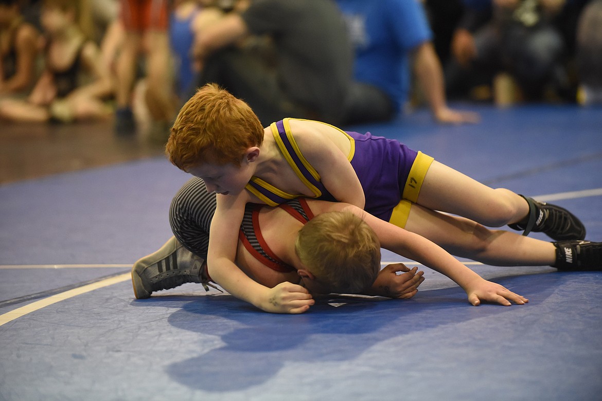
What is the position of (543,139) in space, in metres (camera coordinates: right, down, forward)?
(1.70, -0.43, 10.48)

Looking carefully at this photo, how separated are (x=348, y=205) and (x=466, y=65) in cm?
1305

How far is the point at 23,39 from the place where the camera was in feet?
56.0

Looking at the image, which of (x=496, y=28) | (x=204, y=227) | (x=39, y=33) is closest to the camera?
(x=204, y=227)

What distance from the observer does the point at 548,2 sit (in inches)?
564

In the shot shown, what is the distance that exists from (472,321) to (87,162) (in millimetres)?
7252

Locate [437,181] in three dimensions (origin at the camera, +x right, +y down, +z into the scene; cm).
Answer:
(42, -6, 460)

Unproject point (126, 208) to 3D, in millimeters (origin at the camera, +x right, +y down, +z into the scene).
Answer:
(-866, 42, 7402)

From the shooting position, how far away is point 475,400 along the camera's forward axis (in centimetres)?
285

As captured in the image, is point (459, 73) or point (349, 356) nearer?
point (349, 356)

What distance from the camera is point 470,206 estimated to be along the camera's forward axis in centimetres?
462

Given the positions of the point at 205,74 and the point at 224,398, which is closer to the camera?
the point at 224,398

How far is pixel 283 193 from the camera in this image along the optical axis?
437 cm

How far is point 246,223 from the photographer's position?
4348 millimetres

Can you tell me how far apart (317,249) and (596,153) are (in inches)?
218

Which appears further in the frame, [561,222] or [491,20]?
[491,20]

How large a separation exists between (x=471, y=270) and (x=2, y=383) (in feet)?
4.86

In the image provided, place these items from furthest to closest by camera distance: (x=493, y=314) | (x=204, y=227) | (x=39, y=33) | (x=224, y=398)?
(x=39, y=33), (x=204, y=227), (x=493, y=314), (x=224, y=398)

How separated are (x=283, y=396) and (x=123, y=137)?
10.9 meters

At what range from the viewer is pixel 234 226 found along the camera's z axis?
13.8ft

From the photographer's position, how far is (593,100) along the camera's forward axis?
14359mm

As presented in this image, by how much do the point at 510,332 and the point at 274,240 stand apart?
3.11 feet

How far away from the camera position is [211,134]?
3.86 meters
